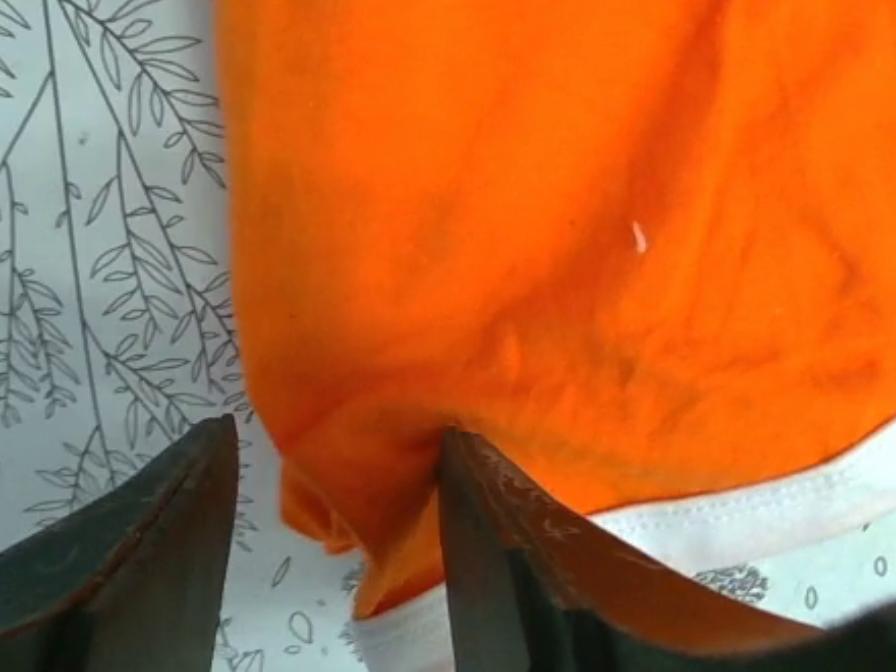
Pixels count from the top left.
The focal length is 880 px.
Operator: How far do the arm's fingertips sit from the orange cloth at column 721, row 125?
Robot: Approximately 0.081 m.
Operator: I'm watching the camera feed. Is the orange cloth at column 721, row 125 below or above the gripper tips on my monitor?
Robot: Above.
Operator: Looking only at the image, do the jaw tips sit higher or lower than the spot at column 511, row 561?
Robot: Higher.
